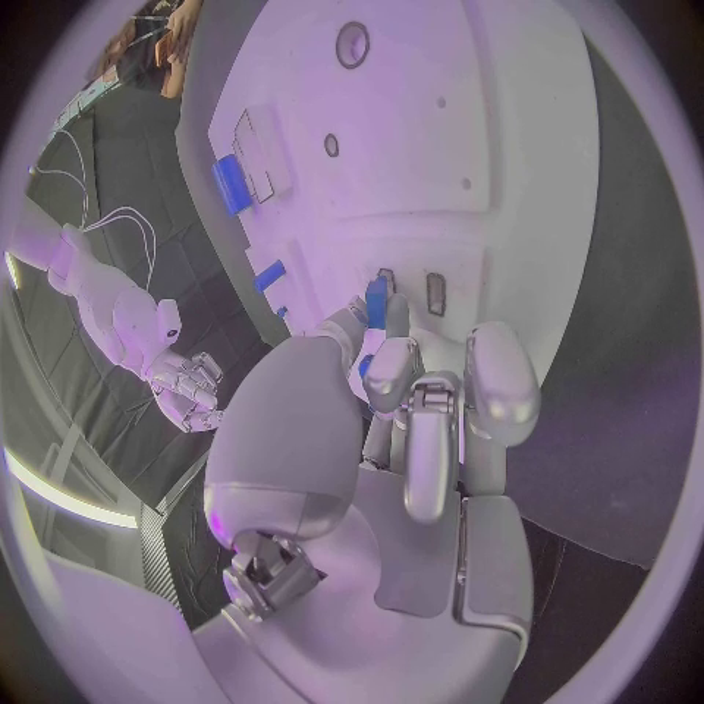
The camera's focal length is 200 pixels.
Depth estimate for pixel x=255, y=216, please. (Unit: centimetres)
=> 22.3 centimetres
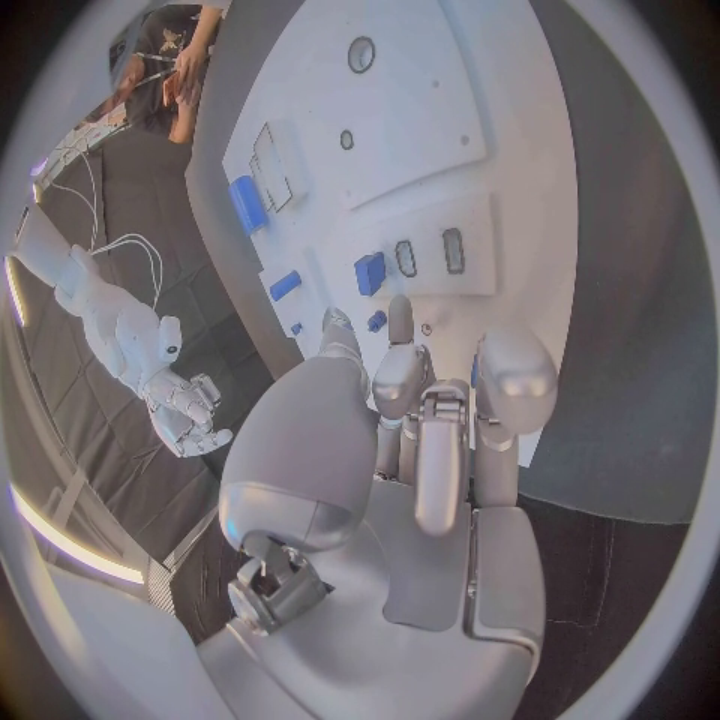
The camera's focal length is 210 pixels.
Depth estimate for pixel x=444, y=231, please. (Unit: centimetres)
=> 11.4 centimetres
